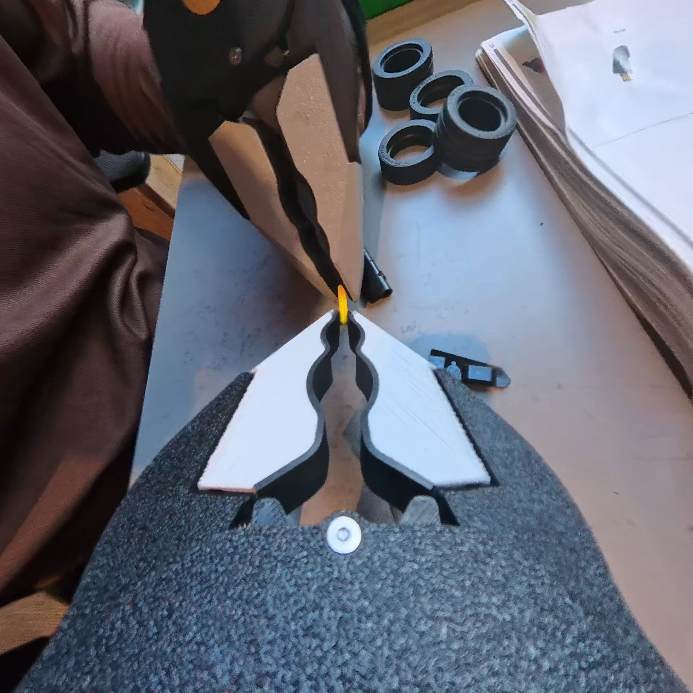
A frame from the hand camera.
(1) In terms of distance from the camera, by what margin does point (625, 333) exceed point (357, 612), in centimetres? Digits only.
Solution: 9.2
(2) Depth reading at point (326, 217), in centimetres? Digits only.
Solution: 13.9
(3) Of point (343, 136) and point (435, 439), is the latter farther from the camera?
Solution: nope
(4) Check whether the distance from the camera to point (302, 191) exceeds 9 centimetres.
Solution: yep
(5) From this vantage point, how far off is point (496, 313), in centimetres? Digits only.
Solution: 15.5
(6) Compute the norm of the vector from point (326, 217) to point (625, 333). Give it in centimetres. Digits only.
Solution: 14.7
